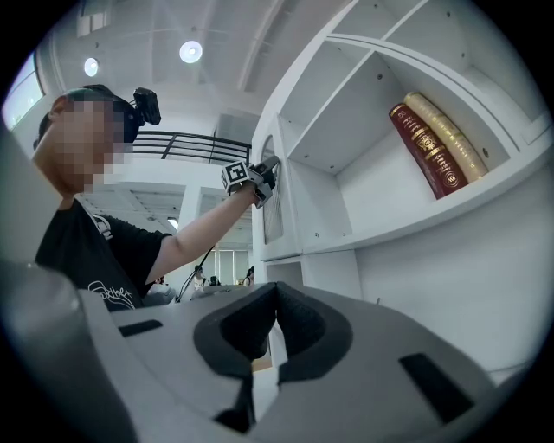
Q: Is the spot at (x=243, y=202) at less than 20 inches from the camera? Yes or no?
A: yes
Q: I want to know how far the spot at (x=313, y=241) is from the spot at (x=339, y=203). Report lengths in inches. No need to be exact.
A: They're about 8 inches apart.
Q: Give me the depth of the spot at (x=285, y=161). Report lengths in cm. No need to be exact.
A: Approximately 41 centimeters.
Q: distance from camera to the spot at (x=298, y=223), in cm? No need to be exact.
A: I'd say 33 centimeters.
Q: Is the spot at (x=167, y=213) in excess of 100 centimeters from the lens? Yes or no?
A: yes
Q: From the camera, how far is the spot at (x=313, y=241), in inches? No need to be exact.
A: The spot at (x=313, y=241) sits about 13 inches away.
